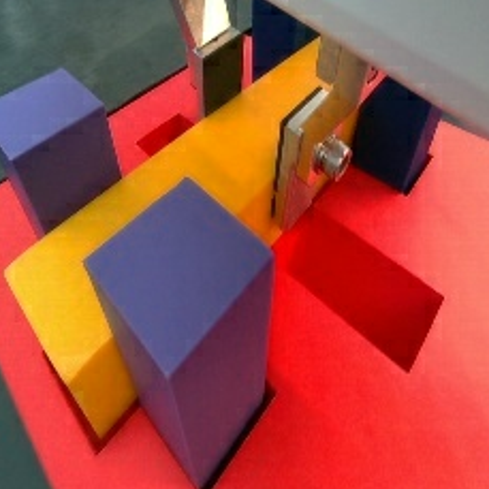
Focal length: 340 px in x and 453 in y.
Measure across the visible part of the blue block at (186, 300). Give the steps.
Real size ≈ 5.8 cm
Edge pixels: (134, 221), (257, 406)
Size in the image = √((257 - 134)² + (406 - 221)²) = 222 px
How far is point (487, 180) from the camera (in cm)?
16.7
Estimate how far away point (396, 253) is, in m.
0.144
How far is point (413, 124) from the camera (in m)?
0.146
